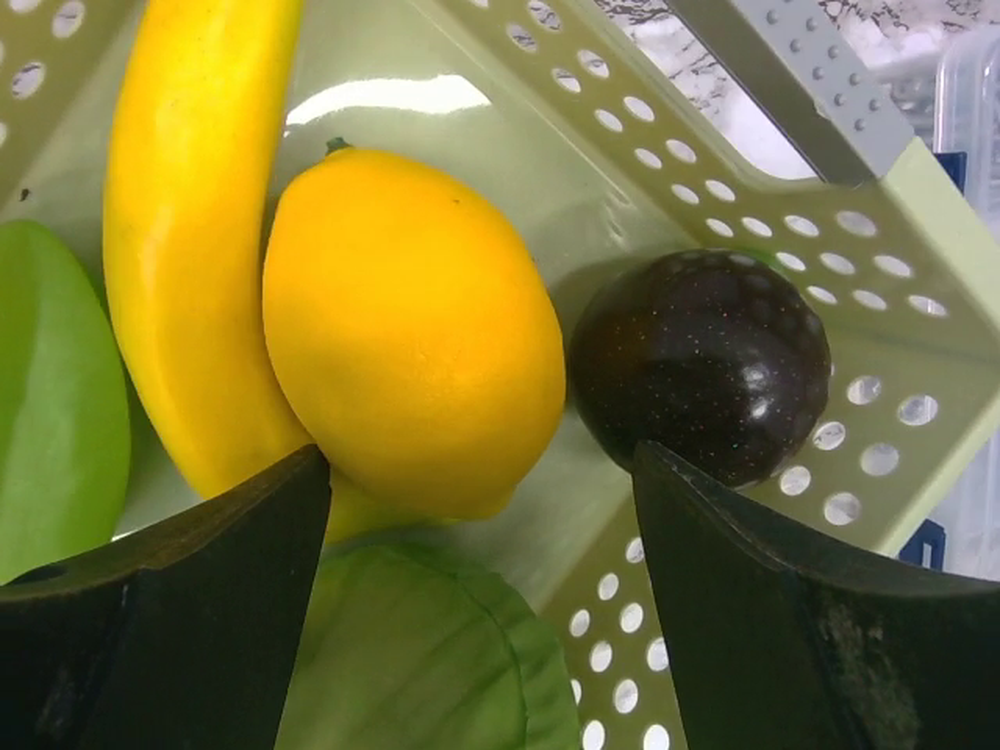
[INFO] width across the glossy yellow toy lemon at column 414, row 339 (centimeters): 6.1
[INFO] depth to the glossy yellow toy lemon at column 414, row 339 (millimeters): 121
